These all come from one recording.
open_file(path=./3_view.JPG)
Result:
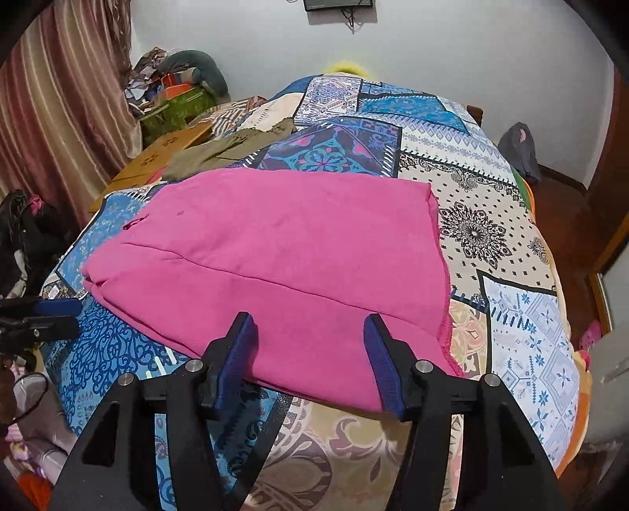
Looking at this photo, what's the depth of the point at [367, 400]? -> Roughly 9.4cm.
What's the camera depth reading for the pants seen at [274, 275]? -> Roughly 14.1cm.
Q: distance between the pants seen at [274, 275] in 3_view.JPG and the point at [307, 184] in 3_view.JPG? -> Roughly 10.0cm.
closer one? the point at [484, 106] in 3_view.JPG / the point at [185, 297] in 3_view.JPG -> The point at [185, 297] in 3_view.JPG.
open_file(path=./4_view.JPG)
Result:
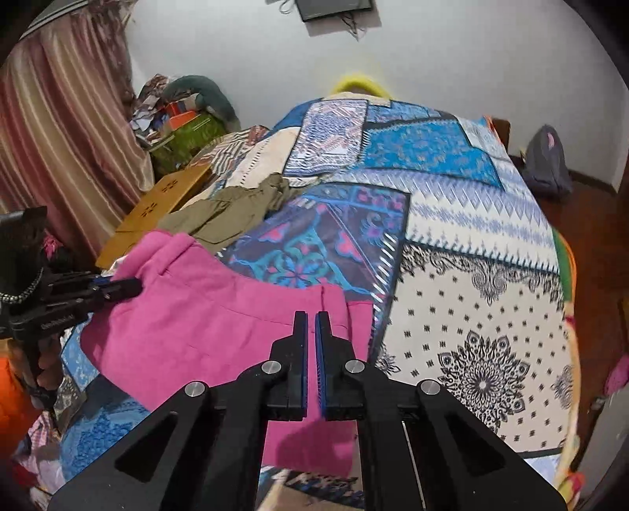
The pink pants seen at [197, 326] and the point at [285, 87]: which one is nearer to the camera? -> The pink pants seen at [197, 326].
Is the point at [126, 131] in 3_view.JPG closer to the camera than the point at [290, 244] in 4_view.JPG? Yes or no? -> No.
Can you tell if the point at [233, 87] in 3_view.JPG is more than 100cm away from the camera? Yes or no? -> Yes.
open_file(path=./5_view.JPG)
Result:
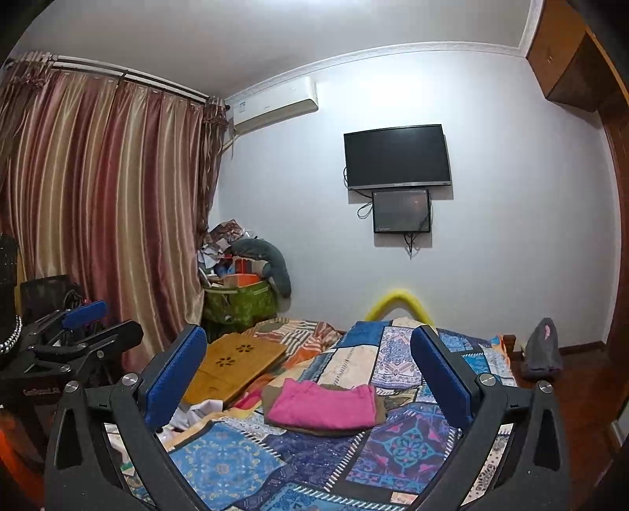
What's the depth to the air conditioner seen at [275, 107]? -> Roughly 179.9cm.
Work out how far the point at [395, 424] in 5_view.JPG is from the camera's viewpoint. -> Roughly 42.5cm.
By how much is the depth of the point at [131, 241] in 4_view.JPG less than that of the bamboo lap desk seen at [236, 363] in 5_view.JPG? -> 25.2cm.
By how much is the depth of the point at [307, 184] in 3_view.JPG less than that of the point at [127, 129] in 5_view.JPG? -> 108.7cm.
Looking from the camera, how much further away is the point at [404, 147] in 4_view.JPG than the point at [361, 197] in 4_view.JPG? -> Roughly 9.1cm.
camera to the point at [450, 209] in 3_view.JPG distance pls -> Roughly 26.6cm.
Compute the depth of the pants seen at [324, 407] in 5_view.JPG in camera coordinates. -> Roughly 51.5cm.
